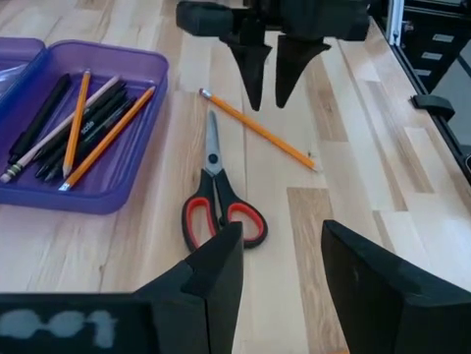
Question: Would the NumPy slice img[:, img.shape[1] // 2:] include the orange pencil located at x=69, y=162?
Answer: no

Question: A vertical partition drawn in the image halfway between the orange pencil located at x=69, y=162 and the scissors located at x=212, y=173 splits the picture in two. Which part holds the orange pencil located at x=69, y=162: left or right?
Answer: left

